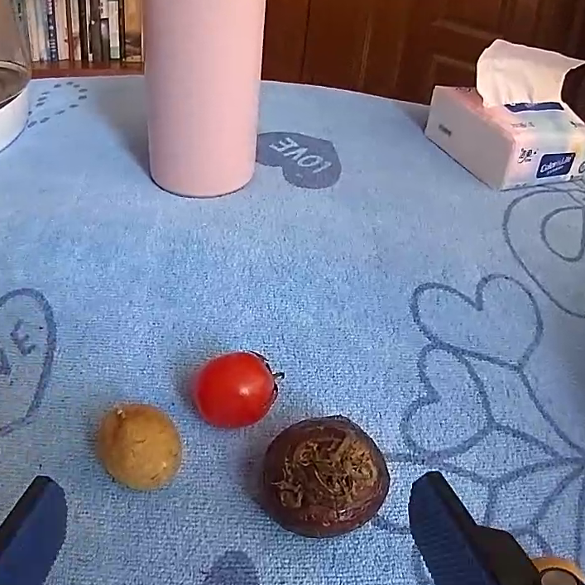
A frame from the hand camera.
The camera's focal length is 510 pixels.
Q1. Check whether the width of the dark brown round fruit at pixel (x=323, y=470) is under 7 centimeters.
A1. yes

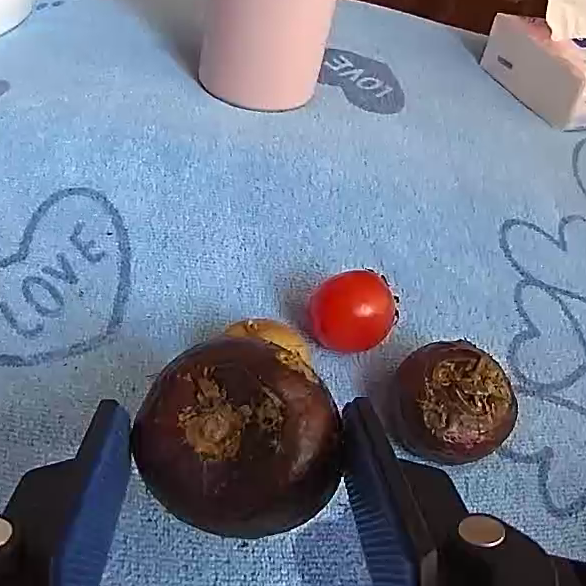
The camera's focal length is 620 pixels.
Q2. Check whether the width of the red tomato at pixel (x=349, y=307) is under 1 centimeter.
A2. no

